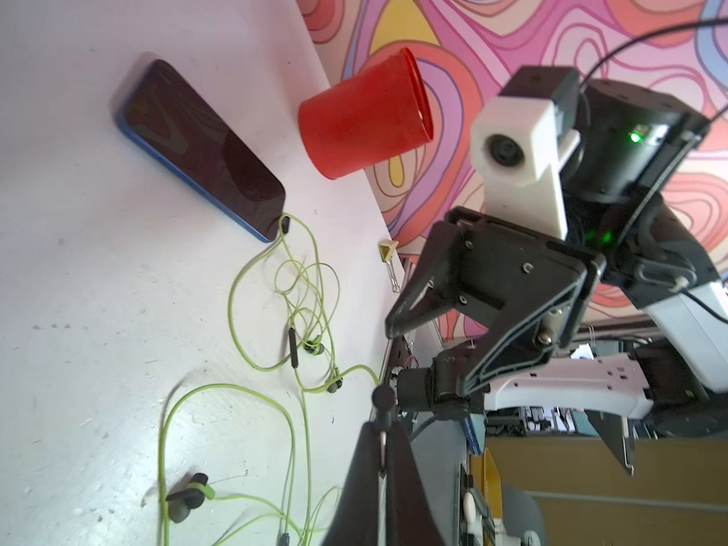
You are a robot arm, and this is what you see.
Along the viewing direction, how far away is the red cup @ <366, 128> in inches? Digits only.

14.7

Estimate, in the real 3D scene, the distance from the red cup @ <366, 128> to the phone @ <200, 151>. Give it in inches. Digits only.

7.6

What is the longest dimension of the red cup @ <366, 128> in inches? Digits only.

7.2

Depth estimate for the phone @ <200, 151>, please. Give it in inches. Digits only.

9.8

